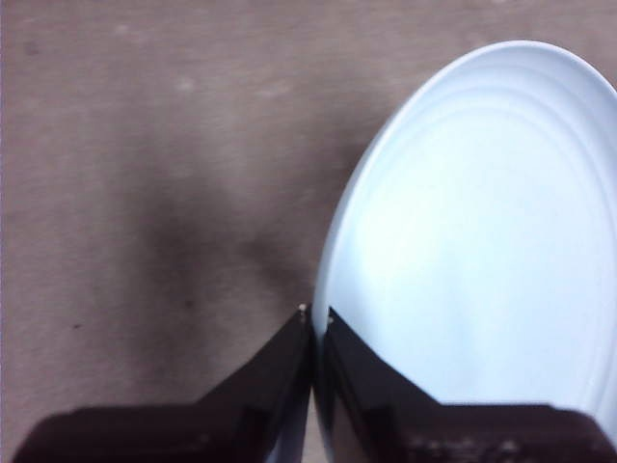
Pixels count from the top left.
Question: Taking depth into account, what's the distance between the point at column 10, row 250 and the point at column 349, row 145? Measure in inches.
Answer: approximately 10.7 inches

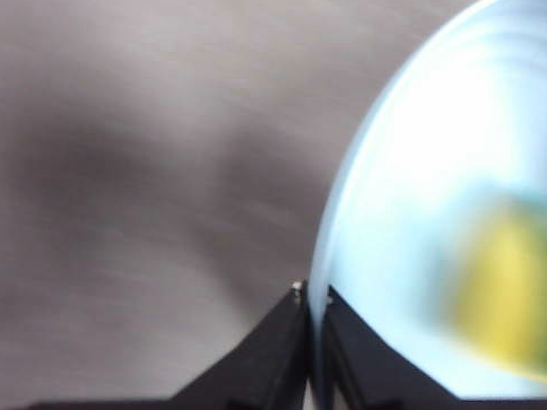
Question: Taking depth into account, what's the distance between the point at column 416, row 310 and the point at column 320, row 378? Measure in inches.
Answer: approximately 2.0 inches

